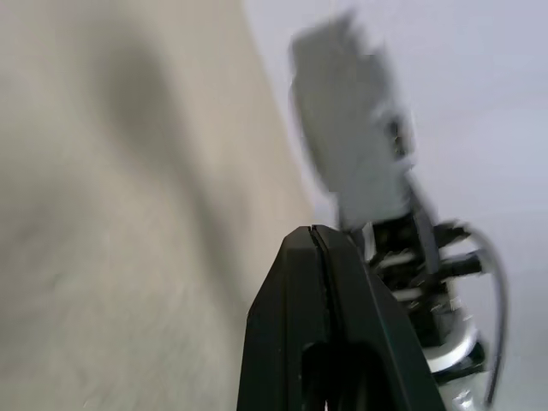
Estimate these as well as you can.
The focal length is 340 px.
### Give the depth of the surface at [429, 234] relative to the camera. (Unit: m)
That's 0.178 metres.

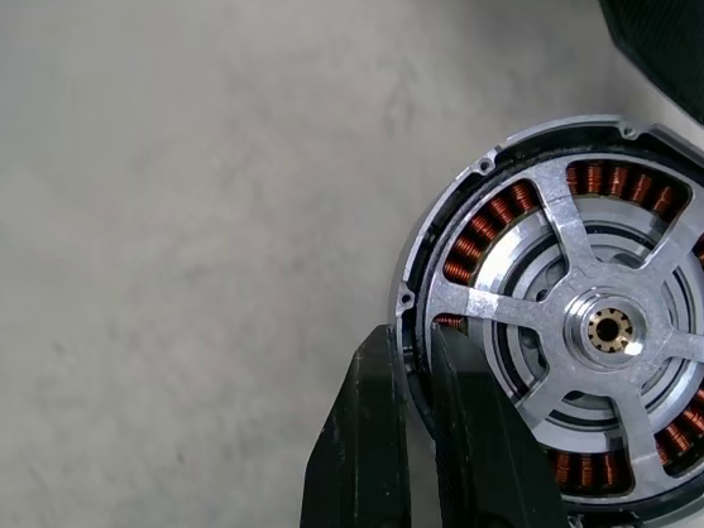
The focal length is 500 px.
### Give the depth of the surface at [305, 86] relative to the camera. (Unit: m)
That's 0.134 metres.

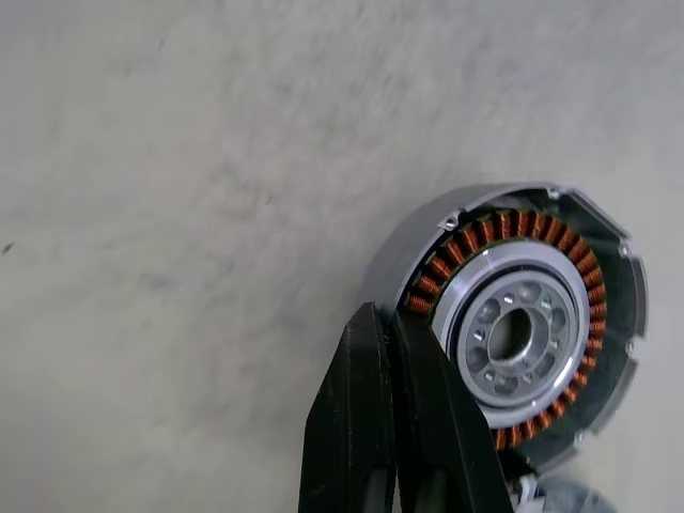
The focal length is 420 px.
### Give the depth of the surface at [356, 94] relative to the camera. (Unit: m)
That's 0.127 metres.

